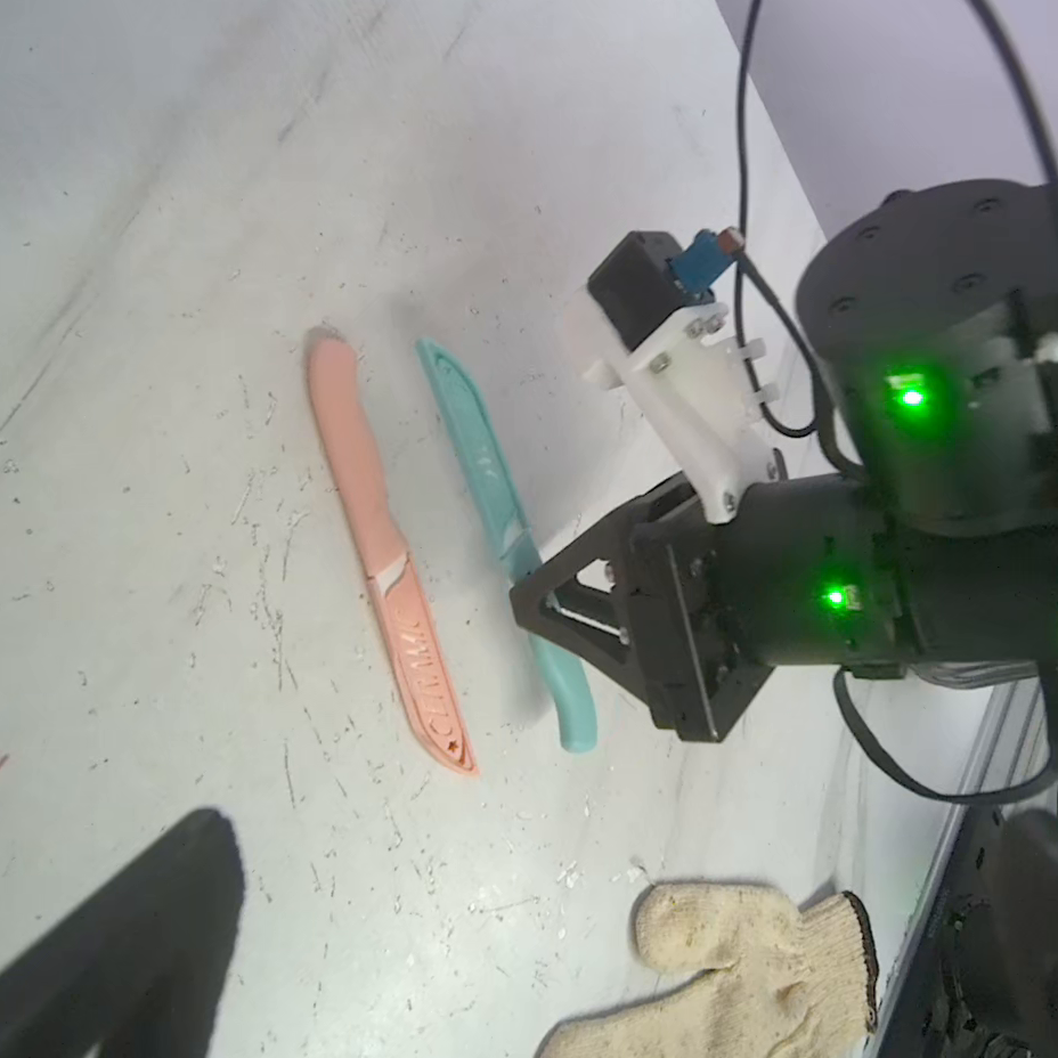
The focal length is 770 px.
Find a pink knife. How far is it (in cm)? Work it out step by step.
Pixel: (344, 431)
Edge pixels: (320, 336), (447, 766)
Size in the image = sqrt((447 - 320)**2 + (766 - 336)**2) = 448 px
True size ~ 16.5 cm
Distance = focal length * true size / size in the image = 770 * 16.5 / 448 = 28.4 cm
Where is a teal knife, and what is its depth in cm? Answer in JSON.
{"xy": [466, 421], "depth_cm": 34.2}
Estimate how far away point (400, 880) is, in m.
0.28
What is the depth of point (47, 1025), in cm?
6.5
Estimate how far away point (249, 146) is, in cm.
30.7
